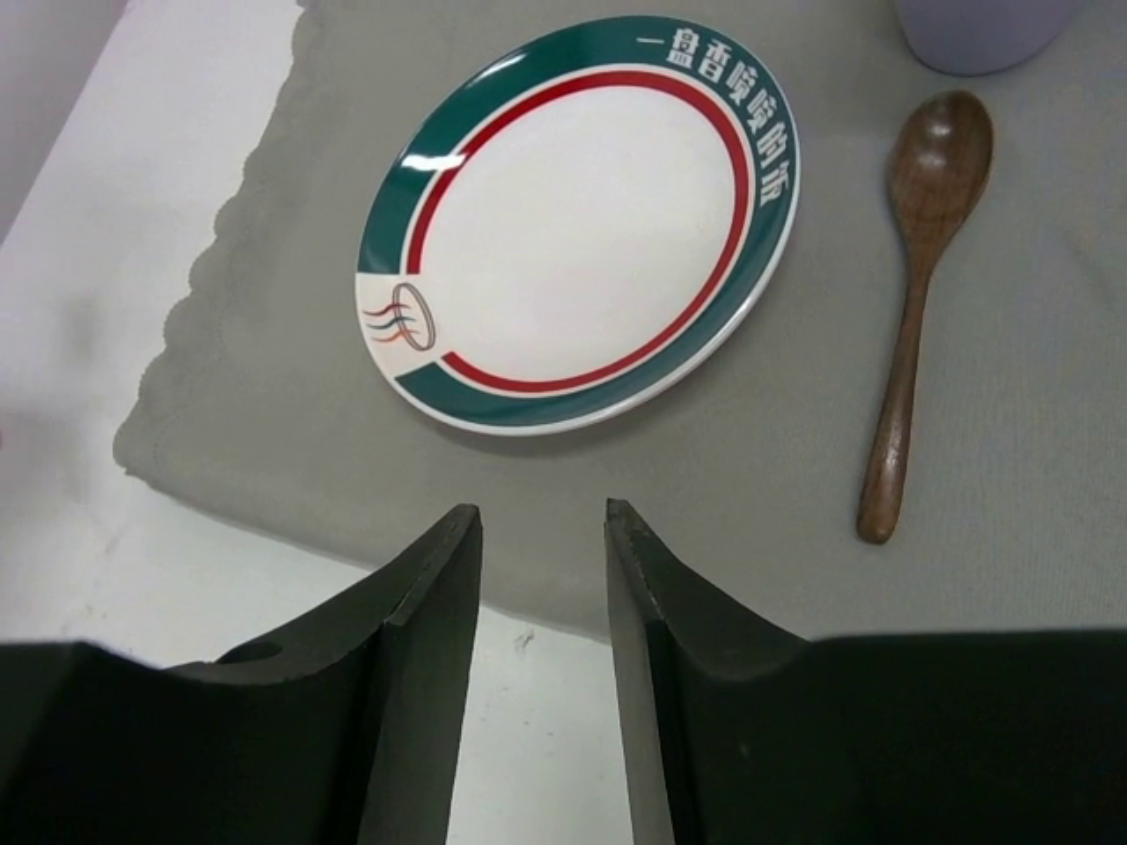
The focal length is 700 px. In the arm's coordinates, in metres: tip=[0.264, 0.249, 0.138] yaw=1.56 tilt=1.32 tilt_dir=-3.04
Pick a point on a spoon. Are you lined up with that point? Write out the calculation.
Spoon: pixel (944, 145)
Where the gripper would land if it went straight down: (682, 601)
Error right in the picture ≈ 0.111 m
Error up in the picture ≈ 0.141 m
Picture right, in the arm's axes = (cos(yaw), sin(yaw)) = (cos(1.56), sin(1.56)) = (0.011, 1.000)
Picture up, in the arm's axes = (-sin(yaw), cos(yaw)) = (-1.000, 0.011)
Move = error right * picture right + error up * picture up = 0.111 * (0.011, 1.000) + 0.141 * (-1.000, 0.011) = (-0.140, 0.113) m
Goal = tip + move = (0.264, 0.249) + (-0.140, 0.113) = (0.124, 0.362) m
Length of the move = sqrt((-0.140)^2 + 0.113^2) = 0.180 m
Lined up (within 0.02 m)? 0.180 >= 0.02, so no
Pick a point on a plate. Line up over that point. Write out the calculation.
Plate: pixel (576, 227)
Where the gripper would land if it went straight down: (682, 601)
Error right in the picture ≈ -0.031 m
Error up in the picture ≈ 0.162 m
Picture right, in the arm's axes = (cos(yaw), sin(yaw)) = (cos(1.56), sin(1.56)) = (0.011, 1.000)
Picture up, in the arm's axes = (-sin(yaw), cos(yaw)) = (-1.000, 0.011)
Move = error right * picture right + error up * picture up = -0.031 * (0.011, 1.000) + 0.162 * (-1.000, 0.011) = (-0.162, -0.029) m
Goal = tip + move = (0.264, 0.249) + (-0.162, -0.029) = (0.102, 0.220) m
Length of the move = sqrt((-0.162)^2 + (-0.029)^2) = 0.165 m
Lined up to begin with (within 0.02 m)? 0.165 >= 0.02, so no
